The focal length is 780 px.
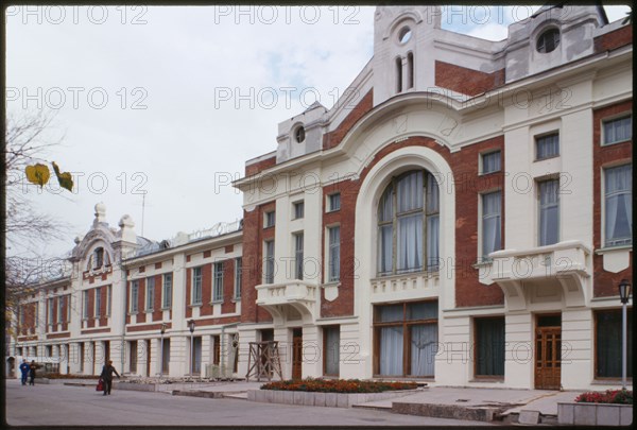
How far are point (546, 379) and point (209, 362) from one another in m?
21.2

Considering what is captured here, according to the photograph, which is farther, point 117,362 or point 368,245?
point 117,362

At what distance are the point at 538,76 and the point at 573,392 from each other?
972 cm

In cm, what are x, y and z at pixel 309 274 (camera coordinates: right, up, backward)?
(-39, -255, -3347)

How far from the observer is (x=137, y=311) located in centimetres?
4759

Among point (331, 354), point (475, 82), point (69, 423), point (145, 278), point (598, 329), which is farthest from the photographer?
point (145, 278)

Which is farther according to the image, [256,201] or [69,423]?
[256,201]

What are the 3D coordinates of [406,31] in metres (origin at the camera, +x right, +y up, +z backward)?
(3.47, 7.28, -30.92)

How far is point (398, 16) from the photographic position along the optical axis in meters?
30.8

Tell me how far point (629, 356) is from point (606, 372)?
90 cm

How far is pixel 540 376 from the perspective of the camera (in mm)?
23938

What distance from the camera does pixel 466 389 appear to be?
83.2 ft

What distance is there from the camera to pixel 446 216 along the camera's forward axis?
27891mm

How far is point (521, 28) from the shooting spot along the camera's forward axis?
25938 millimetres

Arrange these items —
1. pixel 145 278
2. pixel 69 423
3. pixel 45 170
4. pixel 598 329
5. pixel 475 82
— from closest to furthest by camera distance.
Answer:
1. pixel 45 170
2. pixel 69 423
3. pixel 598 329
4. pixel 475 82
5. pixel 145 278

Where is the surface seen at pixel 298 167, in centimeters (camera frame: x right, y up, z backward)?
(-87, 212, -3453)

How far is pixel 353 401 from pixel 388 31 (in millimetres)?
15656

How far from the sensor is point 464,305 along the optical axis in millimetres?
26719

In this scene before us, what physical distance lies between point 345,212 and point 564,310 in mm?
11214

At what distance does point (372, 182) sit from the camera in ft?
102

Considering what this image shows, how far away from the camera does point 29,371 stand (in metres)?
40.8

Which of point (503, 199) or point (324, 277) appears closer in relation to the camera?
point (503, 199)

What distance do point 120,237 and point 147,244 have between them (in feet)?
6.08
